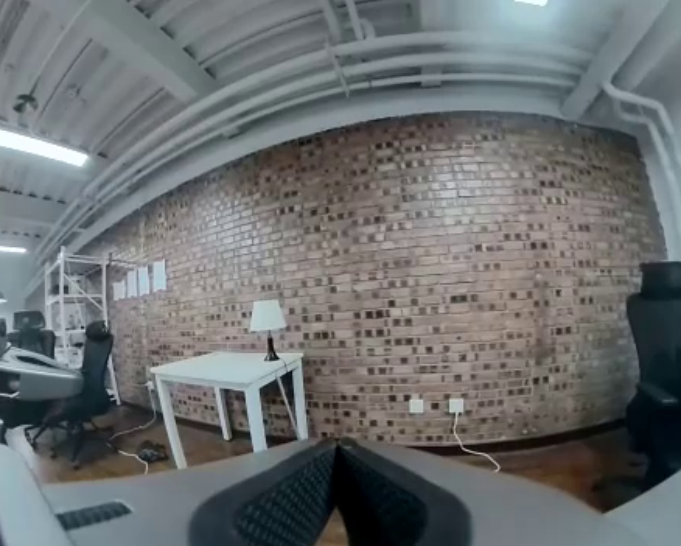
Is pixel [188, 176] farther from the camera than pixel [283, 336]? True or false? True.
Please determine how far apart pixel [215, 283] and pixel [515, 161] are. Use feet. Just about 7.3 feet.
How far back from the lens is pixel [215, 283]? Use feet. I'd say 5.5 feet.
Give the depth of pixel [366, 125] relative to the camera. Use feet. 5.0 feet.
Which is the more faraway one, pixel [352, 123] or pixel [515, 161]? Looks like pixel [352, 123].
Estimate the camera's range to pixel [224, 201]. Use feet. Looks like 5.7 feet.
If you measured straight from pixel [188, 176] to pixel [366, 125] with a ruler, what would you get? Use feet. The distance is about 5.1 feet.
